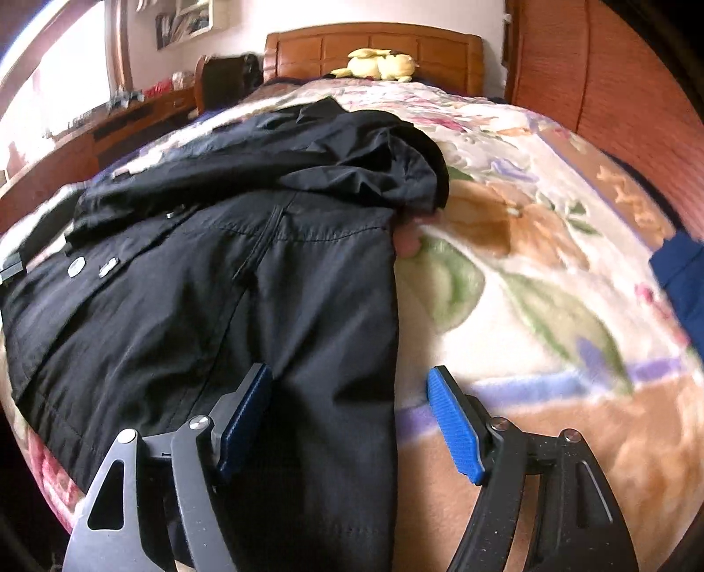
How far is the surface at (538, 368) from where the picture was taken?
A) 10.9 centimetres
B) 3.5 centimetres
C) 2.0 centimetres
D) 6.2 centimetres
A

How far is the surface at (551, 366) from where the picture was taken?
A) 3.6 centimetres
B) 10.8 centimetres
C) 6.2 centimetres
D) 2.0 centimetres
B

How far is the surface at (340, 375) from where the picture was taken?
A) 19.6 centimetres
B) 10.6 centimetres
B

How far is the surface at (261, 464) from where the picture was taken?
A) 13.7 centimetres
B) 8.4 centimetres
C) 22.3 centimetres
B

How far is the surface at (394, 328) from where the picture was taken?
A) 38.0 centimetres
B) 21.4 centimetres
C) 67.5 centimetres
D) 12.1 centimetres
D

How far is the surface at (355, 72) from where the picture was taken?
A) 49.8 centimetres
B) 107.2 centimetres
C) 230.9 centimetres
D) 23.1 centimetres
B

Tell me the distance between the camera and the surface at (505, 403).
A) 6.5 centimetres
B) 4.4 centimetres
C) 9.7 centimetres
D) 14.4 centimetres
C

